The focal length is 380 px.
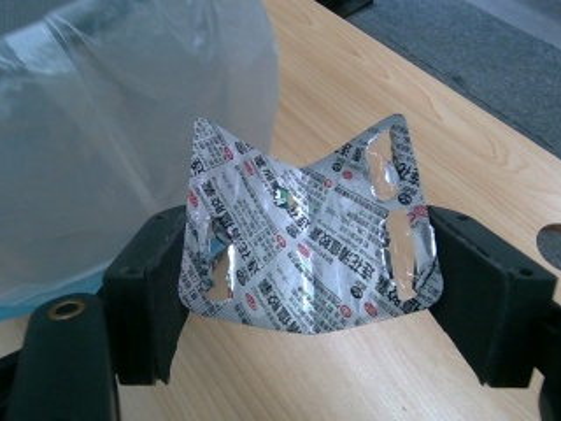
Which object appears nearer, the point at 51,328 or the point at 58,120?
the point at 51,328

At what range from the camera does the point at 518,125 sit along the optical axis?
120.6 centimetres

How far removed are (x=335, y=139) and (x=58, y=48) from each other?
13.27 inches

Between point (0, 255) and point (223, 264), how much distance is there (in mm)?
145

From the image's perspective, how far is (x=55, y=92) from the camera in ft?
0.375

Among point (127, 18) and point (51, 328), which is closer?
point (51, 328)

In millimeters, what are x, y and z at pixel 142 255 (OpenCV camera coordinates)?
(-27, 9, 74)

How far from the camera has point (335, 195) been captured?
0.099 metres

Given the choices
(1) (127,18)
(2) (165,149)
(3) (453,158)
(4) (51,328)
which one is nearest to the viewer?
(4) (51,328)

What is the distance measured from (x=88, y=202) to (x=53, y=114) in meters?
0.054

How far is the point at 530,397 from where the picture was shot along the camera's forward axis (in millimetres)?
288

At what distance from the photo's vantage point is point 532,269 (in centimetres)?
7.2

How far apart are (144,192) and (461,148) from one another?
1.148 ft

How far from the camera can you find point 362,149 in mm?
101

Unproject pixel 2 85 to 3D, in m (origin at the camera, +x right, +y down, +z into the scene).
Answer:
(-0.079, -0.036, 0.106)

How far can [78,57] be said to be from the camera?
0.366 feet

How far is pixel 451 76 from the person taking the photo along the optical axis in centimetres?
132.9

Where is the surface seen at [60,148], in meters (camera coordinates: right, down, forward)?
(-0.078, -0.022, 0.133)

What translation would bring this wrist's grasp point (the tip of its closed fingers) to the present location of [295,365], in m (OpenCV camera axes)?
(0.005, 0.119, 0.194)

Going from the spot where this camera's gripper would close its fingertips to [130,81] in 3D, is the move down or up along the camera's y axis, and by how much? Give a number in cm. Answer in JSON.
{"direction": "up", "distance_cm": 5.0}

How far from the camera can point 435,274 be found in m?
0.088

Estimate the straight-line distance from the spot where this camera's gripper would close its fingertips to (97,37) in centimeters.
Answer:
8.5

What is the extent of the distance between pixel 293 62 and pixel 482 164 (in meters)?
0.255

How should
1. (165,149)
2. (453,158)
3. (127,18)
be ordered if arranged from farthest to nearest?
(453,158)
(165,149)
(127,18)

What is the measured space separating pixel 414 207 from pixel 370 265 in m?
0.017

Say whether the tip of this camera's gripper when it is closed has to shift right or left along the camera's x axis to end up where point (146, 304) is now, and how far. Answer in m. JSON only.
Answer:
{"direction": "left", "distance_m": 0.031}

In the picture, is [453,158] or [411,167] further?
[453,158]
